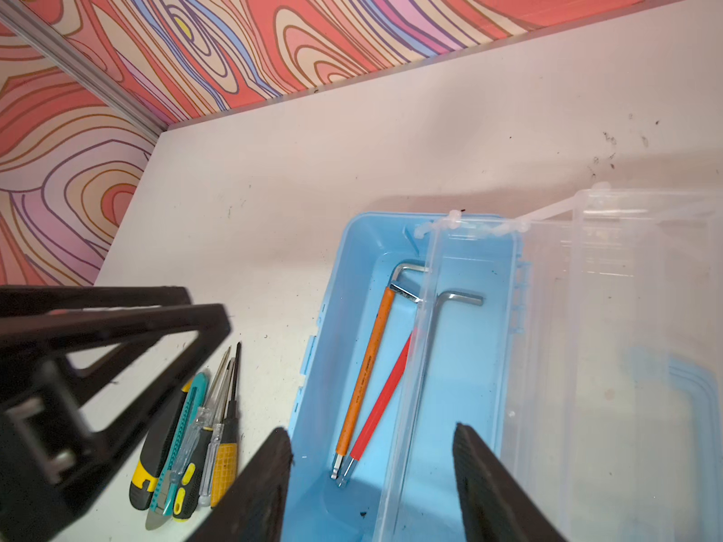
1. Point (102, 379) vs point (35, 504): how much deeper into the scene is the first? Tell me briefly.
by 6.9cm
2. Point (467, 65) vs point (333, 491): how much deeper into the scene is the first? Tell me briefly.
by 11.6cm
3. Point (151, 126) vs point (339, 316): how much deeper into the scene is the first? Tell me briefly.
by 42.2cm
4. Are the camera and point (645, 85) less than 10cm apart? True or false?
false
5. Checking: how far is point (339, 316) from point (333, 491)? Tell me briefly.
15.2cm
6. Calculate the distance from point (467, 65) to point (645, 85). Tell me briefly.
Roughly 19.5cm.
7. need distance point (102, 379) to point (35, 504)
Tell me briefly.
Approximately 8.0cm.
